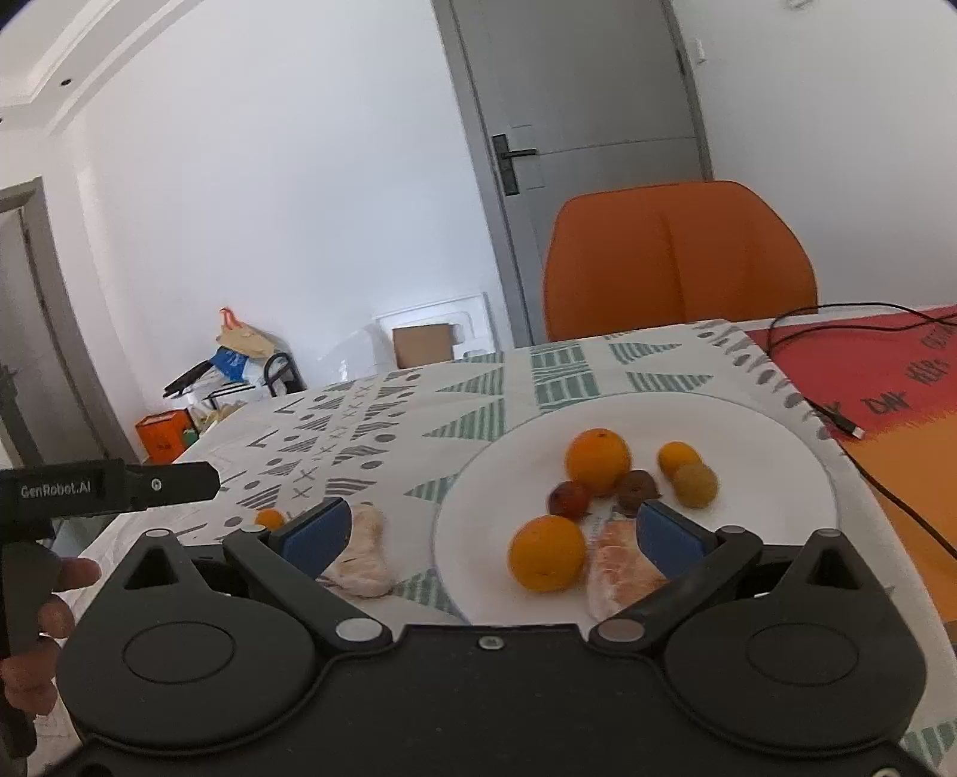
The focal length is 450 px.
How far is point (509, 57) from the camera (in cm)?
130.1
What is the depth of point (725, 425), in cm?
25.3
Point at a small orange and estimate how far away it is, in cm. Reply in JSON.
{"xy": [676, 454], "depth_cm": 25.1}
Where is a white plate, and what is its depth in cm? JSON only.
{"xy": [776, 492], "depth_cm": 20.2}
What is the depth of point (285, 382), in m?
1.87
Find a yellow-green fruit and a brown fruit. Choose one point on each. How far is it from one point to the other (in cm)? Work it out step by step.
Yellow-green fruit: pixel (695, 481), depth ~ 22.7 cm
Brown fruit: pixel (569, 500), depth ~ 24.3 cm
Offset in the image plane ~ 7.1 cm
Depth offset = 24.3 - 22.7 = 1.6 cm
Distance = sqrt(offset in the image plane**2 + depth offset**2) = sqrt(7.1**2 + 1.6**2) = 7.3 cm
